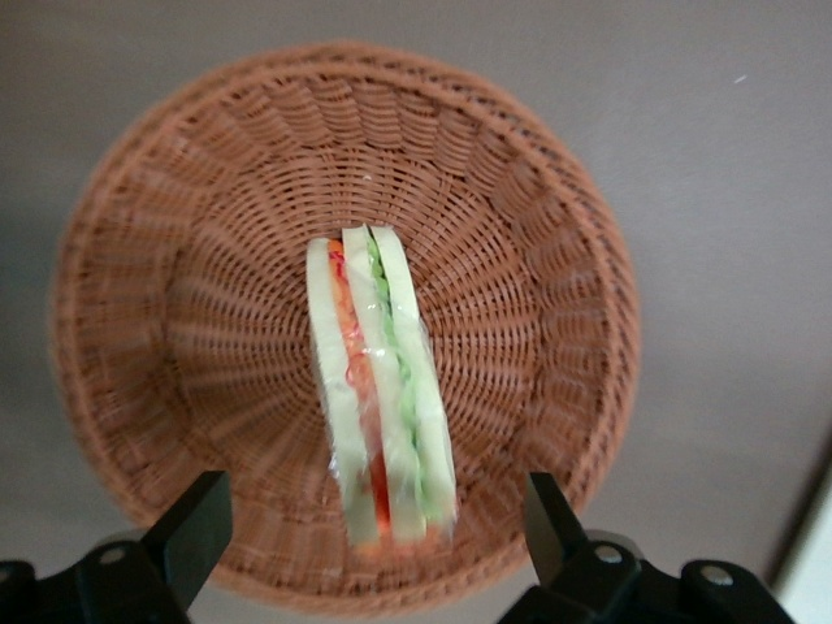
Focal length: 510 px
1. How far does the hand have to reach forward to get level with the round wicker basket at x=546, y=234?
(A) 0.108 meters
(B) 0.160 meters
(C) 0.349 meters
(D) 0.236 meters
A
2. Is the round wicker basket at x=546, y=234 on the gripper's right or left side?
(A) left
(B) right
B
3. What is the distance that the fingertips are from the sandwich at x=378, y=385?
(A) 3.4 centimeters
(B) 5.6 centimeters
B
